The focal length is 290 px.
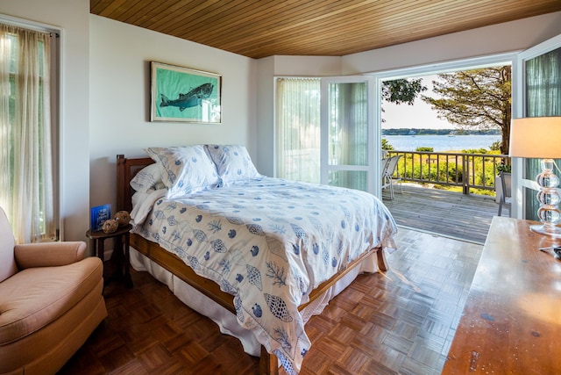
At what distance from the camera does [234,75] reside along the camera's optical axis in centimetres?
414

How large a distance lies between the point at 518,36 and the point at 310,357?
12.0 feet

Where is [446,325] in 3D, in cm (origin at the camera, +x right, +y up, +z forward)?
(113, -93, 198)

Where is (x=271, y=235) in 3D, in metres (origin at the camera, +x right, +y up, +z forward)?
(-0.05, -0.27, 1.65)

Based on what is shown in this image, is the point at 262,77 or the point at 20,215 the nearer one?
the point at 20,215

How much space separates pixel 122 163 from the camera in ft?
9.77

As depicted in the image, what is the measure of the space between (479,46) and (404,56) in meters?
0.80

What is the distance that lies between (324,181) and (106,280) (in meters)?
2.90

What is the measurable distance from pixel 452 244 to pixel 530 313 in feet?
9.62

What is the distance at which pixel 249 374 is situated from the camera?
1.57 metres

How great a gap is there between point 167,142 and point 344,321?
2.69m

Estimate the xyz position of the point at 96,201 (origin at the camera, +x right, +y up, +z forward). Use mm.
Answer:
(-1852, -141, 2939)

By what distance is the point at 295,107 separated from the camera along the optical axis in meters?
4.33

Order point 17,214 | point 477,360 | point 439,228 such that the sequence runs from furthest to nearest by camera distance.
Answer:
point 439,228 > point 17,214 > point 477,360

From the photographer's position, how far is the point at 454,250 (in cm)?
333

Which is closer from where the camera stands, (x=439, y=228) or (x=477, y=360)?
(x=477, y=360)

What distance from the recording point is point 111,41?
2.93 meters

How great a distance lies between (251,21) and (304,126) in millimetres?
1692

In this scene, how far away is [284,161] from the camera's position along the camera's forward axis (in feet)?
14.4

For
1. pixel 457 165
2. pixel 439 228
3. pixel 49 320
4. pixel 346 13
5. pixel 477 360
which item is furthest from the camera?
pixel 457 165

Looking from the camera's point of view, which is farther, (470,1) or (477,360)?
(470,1)

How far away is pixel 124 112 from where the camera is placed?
306 centimetres

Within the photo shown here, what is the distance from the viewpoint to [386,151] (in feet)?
23.8
